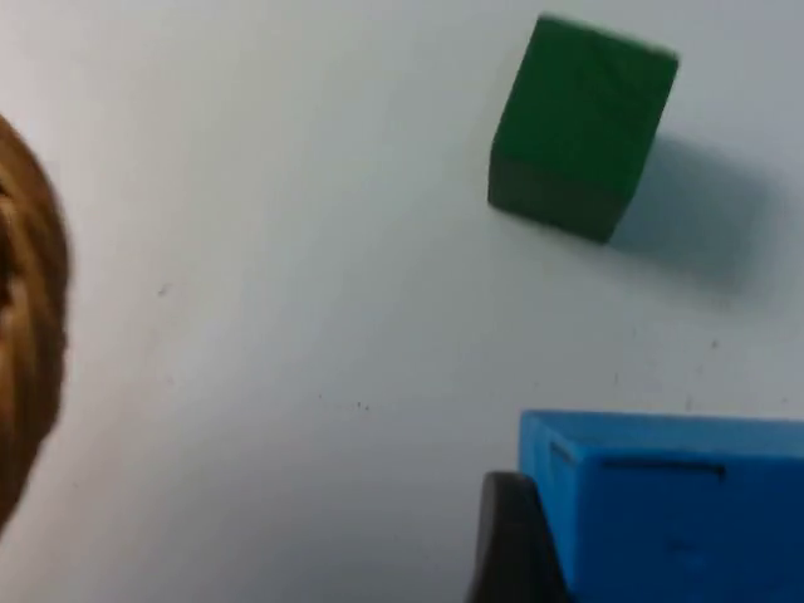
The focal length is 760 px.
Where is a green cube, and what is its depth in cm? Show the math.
Position in the image: (581, 123)
Endpoints: (545, 222), (610, 32)
Size in the image = √((610 − 545)² + (222 − 32)²) = 201 px
True size ≈ 6.8 cm
Depth = focal length × true size ÷ size in the image = 760 × 6.8 ÷ 201 = 25.7 cm
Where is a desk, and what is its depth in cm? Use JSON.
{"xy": [290, 226], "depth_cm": 30.5}
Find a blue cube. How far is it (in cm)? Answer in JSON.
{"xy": [672, 509], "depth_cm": 9.1}
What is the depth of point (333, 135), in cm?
30.8
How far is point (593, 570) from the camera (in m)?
0.093
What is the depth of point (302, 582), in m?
0.285
